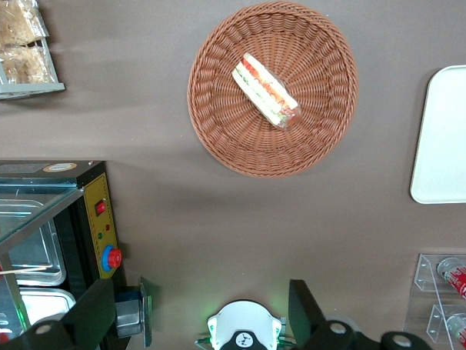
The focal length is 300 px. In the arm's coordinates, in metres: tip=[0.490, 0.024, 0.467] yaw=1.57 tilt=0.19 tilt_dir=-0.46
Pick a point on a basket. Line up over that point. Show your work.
Basket: pixel (231, 147)
Where the gripper would land: (237, 139)
Error right in the image ≈ -0.010 m
Error up in the image ≈ -0.014 m
Image right, in the arm's axes = (cos(yaw), sin(yaw)) = (cos(1.57), sin(1.57)) = (0.001, 1.000)
Image up, in the arm's axes = (-sin(yaw), cos(yaw)) = (-1.000, 0.001)
Move = error right × image right + error up × image up = -0.010 × (0.001, 1.000) + (-0.014) × (-1.000, 0.001) = (0.014, -0.010) m
Target = tip + move = (0.490, 0.024) + (0.014, -0.010) = (0.504, 0.014) m
Distance to move = √(0.014² + (-0.010)²) = 0.017 m
Lined up to begin with (within 0.02 m)? 0.017 < 0.02, so yes
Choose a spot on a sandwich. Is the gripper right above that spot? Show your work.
Sandwich: pixel (264, 90)
Where the gripper would land: (237, 139)
Error right in the image ≈ 0.047 m
Error up in the image ≈ 0.093 m
Image right, in the arm's axes = (cos(yaw), sin(yaw)) = (cos(1.57), sin(1.57)) = (0.001, 1.000)
Image up, in the arm's axes = (-sin(yaw), cos(yaw)) = (-1.000, 0.001)
Move = error right × image right + error up × image up = 0.047 × (0.001, 1.000) + 0.093 × (-1.000, 0.001) = (-0.093, 0.047) m
Target = tip + move = (0.490, 0.024) + (-0.093, 0.047) = (0.397, 0.071) m
Distance to move = √((-0.093)² + 0.047²) = 0.104 m
Lined up (within 0.02 m)? 0.104 ≥ 0.02, so no
